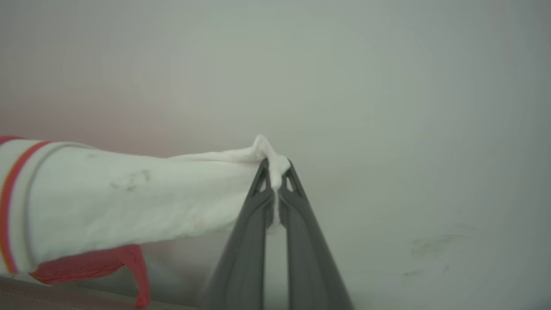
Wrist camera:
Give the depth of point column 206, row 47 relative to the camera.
About 19.1 centimetres
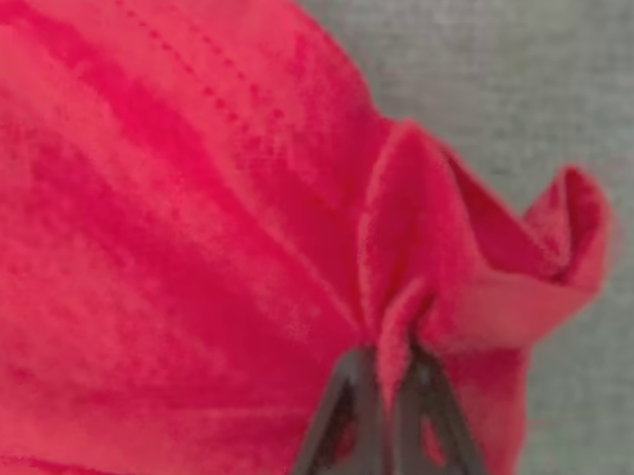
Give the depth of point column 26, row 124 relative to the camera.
About 13.3 centimetres
